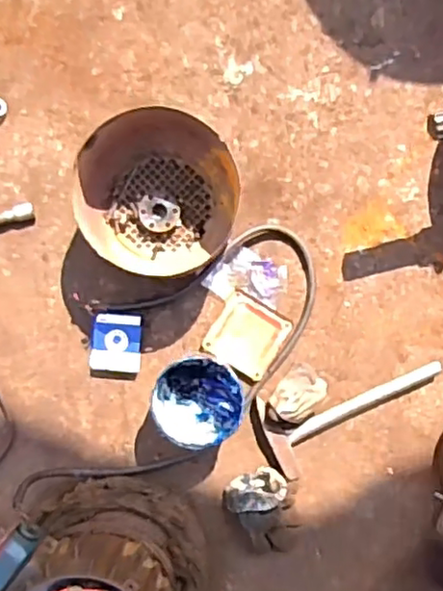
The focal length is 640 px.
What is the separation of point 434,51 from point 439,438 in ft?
1.82

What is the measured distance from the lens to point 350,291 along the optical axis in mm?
928

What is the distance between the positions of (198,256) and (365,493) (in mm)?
426

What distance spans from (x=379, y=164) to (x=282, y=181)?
0.465ft

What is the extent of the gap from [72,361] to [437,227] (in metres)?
0.56

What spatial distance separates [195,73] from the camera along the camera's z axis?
3.059ft

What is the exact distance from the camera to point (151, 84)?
92.6 centimetres

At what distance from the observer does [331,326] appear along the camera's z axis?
928mm

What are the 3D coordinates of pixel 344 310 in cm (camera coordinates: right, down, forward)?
(18.1, 2.5, 92.9)

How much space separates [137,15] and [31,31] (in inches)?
5.87

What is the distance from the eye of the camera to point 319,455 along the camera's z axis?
929 millimetres

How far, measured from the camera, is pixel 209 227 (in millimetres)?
931

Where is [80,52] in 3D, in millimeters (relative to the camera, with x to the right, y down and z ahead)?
(-195, -336, 932)

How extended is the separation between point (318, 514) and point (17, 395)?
1.539 ft

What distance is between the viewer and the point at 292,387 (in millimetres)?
886

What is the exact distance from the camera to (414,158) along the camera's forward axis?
928 millimetres

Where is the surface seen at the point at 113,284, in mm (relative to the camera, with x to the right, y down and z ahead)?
(-154, -12, 936)

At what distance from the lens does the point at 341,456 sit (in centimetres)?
93.1
